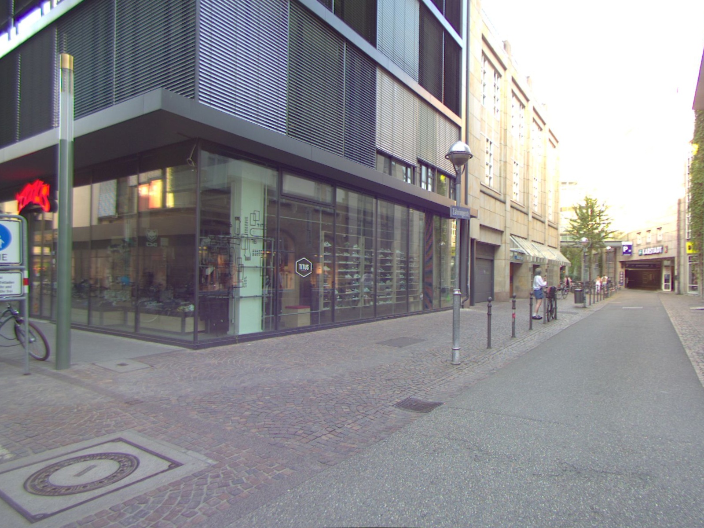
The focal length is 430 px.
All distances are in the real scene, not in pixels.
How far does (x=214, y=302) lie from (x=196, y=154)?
287 centimetres

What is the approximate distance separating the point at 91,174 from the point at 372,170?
773cm

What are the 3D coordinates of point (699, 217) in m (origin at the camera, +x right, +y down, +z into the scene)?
(23.58, -3.03, 28.10)

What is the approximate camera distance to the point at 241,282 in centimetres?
975

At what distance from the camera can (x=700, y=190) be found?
2709 centimetres

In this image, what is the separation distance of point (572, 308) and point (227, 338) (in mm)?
15540

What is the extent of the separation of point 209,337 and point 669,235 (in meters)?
42.9

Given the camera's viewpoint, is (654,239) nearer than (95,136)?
No

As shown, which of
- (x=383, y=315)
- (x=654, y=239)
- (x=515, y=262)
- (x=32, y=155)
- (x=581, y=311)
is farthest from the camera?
(x=654, y=239)

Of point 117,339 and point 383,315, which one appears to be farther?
point 383,315

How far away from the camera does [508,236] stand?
25881mm

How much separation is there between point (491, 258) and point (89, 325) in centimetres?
2011

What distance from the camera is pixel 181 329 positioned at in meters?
8.42

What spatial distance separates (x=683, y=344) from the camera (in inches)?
340

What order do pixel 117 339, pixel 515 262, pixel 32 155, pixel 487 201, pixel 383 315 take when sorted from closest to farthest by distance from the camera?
pixel 117 339
pixel 32 155
pixel 383 315
pixel 487 201
pixel 515 262

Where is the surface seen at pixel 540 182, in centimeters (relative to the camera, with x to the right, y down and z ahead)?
(1464, -607, 3284)

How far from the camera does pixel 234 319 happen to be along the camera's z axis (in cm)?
962

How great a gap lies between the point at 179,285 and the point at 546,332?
10858 millimetres

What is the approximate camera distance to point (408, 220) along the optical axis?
53.3 ft

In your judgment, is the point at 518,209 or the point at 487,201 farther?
the point at 518,209

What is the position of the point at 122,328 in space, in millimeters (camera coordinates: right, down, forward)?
(-4905, 1324, 9604)

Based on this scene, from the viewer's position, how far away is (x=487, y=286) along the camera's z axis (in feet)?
80.8

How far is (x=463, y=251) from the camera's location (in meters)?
18.9
